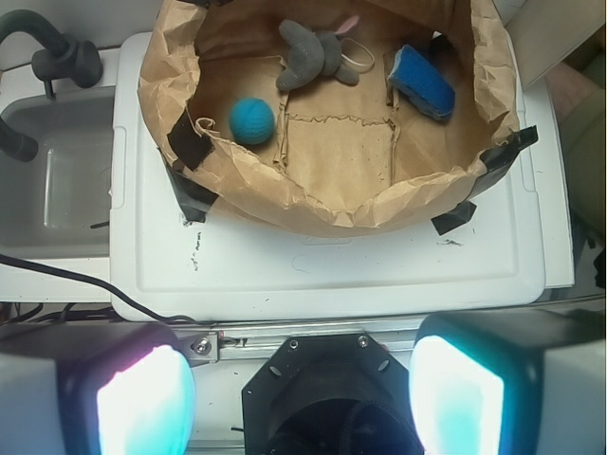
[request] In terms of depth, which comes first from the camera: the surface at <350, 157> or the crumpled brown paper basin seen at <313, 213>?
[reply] the crumpled brown paper basin seen at <313, 213>
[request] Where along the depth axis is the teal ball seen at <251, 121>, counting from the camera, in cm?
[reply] roughly 27.2 cm
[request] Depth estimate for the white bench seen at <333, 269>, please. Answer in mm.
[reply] roughly 290 mm
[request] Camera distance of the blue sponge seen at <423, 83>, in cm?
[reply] roughly 27.0 cm
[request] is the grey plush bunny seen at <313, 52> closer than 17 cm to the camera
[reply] no
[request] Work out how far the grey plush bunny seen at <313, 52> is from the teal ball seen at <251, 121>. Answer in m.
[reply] roughly 0.082 m
